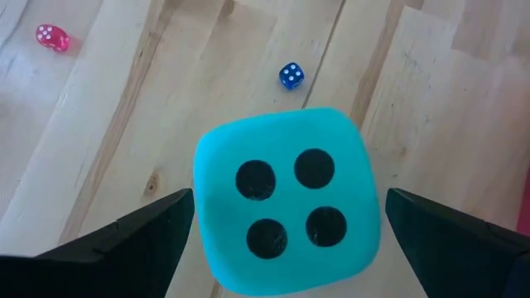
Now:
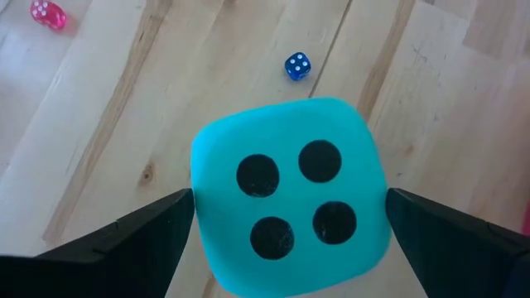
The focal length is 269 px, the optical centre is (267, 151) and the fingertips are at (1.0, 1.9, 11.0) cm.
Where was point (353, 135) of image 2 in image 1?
[346, 144]
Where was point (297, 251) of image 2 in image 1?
[290, 251]
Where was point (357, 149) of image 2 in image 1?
[349, 157]
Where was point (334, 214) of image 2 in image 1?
[325, 219]
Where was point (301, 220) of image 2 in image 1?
[294, 223]
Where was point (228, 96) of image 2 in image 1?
[226, 107]
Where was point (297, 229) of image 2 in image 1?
[291, 231]
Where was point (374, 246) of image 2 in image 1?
[364, 249]
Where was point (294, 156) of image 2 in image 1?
[290, 162]
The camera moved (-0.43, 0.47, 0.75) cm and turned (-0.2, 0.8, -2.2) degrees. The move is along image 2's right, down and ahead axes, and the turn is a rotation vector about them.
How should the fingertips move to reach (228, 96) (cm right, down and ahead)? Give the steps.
Same point in image 1: (226, 107)
Lens distortion: small
With the camera's turn undone = (226, 107) rotated by (0.2, -0.8, 2.2) degrees = (224, 104)
Shift in y = 104 − 96 = 8 px, too small to triangulate
Estimated depth ≈ 19.0 cm
Right of the camera = (x − centre x) × depth / focal length = (228 − 267) × 19.0 / 269 = -2.8 cm
Down from the camera = (y − centre y) × depth / focal length = (96 − 151) × 19.0 / 269 = -3.9 cm
From the fingertips = (right, down, depth) − fingertips = (-2.8, -3.9, 19.0) − (1.0, 1.9, 11.0) = (-3.8, -5.8, 8.0) cm
Between the fingers? no
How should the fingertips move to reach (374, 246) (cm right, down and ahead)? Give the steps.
Same point in image 1: (364, 249)
Lens distortion: small
With the camera's turn undone = (364, 249) rotated by (0.2, -0.8, 2.2) degrees = (356, 251)
Shift in x = 356 − 374 = -18 px
Pixels from centre = 356 − 267 = 89 px
Depth = (focal length × move right − pixels from centre × move ahead) / shift = (269 × (-0.43) − 89 × 0.75) / (-18) = (-115.67 − 66.75) / (-18) = -182.42 / (-18) = 10.1 cm
Right of the camera = (x − centre x) × depth / focal length = (374 − 267) × 10.1 / 269 = 4.0 cm
Down from the camera = (y − centre y) × depth / focal length = (246 − 151) × 10.1 / 269 = 3.6 cm
From the fingertips = (right, down, depth) − fingertips = (4.0, 3.6, 10.1) − (1.0, 1.9, 11.0) = (3.0, 1.7, -0.9) cm
Between the fingers? maybe
